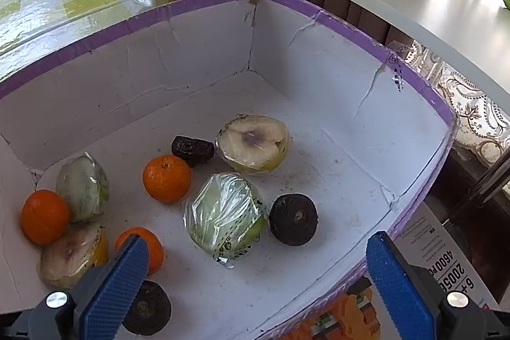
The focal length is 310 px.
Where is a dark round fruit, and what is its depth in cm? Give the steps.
Location: (293, 213)
Edges: (293, 193), (293, 245)
Size in pixels = 245 - 193 = 52 px
Actual size: about 4.1 cm
Distance = focal length * actual size / size in pixels = 310 * 4.1 / 52 = 24.4 cm
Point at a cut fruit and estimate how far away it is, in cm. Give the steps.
Location: (252, 144)
Edges: (217, 144), (288, 144)
Size in pixels = 288 - 217 = 71 px
Actual size: about 6.3 cm
Distance = focal length * actual size / size in pixels = 310 * 6.3 / 71 = 27.5 cm
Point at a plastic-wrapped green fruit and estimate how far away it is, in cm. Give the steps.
Location: (227, 216)
Edges: (199, 246), (253, 186)
Size in pixels = sqrt((253 - 199)^2 + (246 - 186)^2) = 81 px
Actual size: about 5.9 cm
Distance = focal length * actual size / size in pixels = 310 * 5.9 / 81 = 22.6 cm
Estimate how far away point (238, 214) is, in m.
0.210
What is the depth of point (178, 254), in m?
0.231
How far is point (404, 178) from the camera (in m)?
0.259
